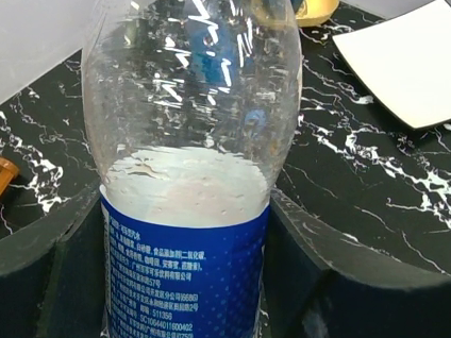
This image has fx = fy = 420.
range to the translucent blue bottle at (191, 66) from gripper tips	65mm
